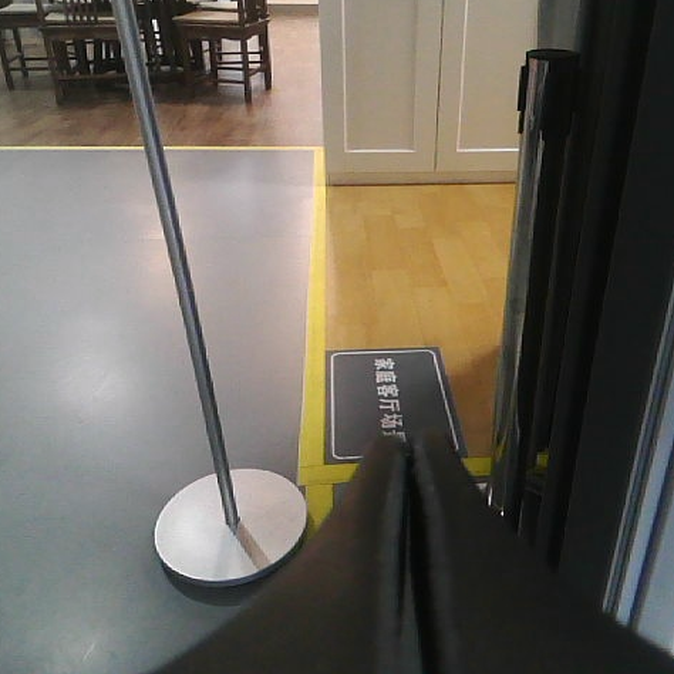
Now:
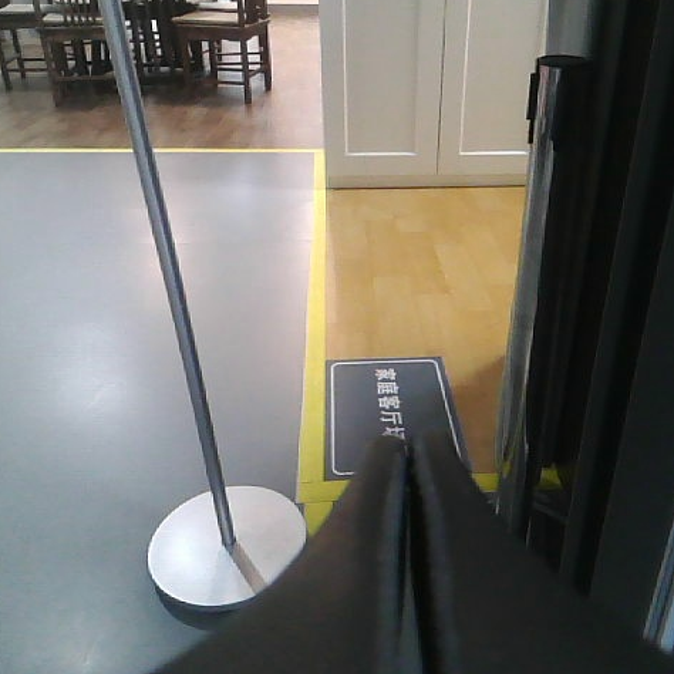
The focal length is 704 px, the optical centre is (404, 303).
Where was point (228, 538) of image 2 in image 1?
[232, 517]
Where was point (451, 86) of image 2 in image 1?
[449, 83]
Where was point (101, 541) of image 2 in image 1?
[109, 521]
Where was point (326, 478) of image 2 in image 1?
[326, 462]
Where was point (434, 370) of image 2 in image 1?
[431, 359]
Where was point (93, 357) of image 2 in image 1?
[98, 348]
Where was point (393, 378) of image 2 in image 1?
[391, 368]
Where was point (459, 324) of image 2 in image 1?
[456, 316]
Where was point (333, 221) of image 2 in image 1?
[332, 216]
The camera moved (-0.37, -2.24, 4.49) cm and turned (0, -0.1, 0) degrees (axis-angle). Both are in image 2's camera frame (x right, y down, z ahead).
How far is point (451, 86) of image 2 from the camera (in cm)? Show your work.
Match in image 1: (449, 83)
Lens distortion: small
With the camera's turn undone = (449, 83) rotated by (0, 0.1, 0) degrees = (450, 83)
Parallax in y = 83 - 86 = -3 px, too small to triangulate
Depth ~ 293.8 cm
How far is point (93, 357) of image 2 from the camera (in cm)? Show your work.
Match in image 1: (98, 348)
Lens distortion: small
With the camera's turn undone = (98, 348) rotated by (0, 0.1, 0) degrees = (99, 348)
Parallax in y = 348 - 357 = -9 px, too small to triangulate
Depth ~ 187.2 cm
